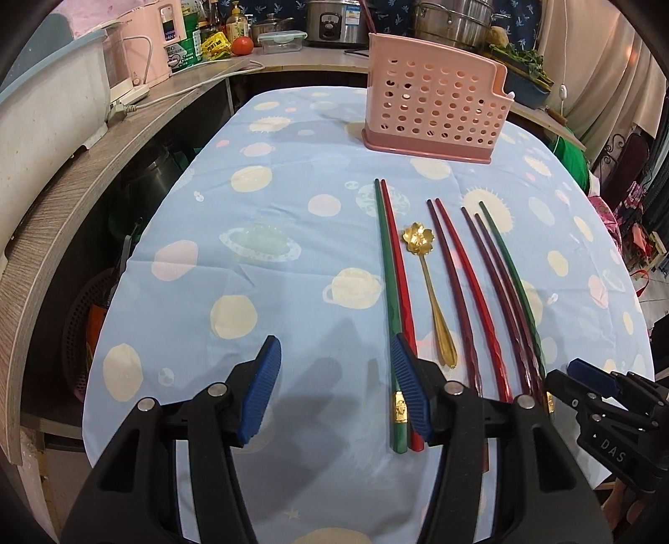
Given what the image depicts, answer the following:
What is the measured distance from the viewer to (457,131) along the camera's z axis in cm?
25.5

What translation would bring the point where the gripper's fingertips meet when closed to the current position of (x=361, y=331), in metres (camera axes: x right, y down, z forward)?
(0.018, 0.005, 0.036)

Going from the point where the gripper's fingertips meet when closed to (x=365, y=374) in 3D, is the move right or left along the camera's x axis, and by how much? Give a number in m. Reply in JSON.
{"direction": "right", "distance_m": 0.020}

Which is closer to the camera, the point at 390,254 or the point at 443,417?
the point at 443,417

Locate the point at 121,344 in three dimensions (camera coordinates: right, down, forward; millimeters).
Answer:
(-172, 59, 148)

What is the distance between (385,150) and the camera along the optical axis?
0.940 ft

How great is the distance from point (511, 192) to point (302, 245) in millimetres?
268

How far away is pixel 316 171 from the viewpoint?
0.26m

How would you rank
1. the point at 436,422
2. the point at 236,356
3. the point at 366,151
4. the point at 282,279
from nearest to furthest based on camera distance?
the point at 436,422
the point at 236,356
the point at 282,279
the point at 366,151

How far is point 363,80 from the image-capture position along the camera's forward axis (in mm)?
494

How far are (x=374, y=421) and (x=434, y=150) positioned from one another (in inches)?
11.85

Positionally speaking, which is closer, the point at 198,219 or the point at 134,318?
the point at 134,318

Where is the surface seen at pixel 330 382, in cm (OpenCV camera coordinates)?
(-0.2, 6.8, 14.8)

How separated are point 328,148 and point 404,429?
0.29 m

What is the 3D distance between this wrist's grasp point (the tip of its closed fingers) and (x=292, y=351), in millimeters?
41

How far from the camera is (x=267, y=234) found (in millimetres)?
209

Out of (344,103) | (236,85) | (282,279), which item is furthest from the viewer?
(236,85)

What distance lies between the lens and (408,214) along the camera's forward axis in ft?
0.74

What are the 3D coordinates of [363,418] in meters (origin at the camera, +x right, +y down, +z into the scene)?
(0.018, 0.088, 0.136)

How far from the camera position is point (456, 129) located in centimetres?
25.4

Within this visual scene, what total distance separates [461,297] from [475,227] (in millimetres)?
85

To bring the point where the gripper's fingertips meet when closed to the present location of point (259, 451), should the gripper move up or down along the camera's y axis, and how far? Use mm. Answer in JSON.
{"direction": "down", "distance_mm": 72}

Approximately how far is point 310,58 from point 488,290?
0.68m

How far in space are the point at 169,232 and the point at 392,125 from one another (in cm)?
26.8

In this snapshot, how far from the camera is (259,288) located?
0.18m

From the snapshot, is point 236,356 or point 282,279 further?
point 282,279

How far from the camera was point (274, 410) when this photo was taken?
136mm
